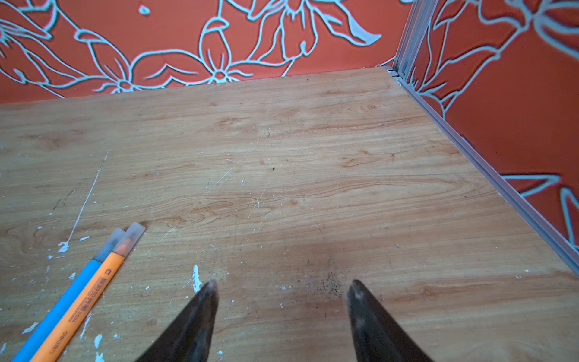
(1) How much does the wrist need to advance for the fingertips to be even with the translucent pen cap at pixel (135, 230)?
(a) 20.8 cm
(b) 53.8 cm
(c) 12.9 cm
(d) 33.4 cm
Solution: c
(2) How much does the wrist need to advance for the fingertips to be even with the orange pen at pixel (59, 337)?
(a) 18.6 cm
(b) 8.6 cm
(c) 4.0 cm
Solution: c
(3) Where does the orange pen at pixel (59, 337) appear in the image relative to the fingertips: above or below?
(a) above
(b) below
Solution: b
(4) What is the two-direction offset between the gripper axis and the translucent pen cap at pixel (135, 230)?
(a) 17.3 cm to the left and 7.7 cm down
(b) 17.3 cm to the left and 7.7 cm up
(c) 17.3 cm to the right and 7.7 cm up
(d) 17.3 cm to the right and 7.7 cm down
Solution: a
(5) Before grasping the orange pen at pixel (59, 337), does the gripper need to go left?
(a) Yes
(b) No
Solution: a
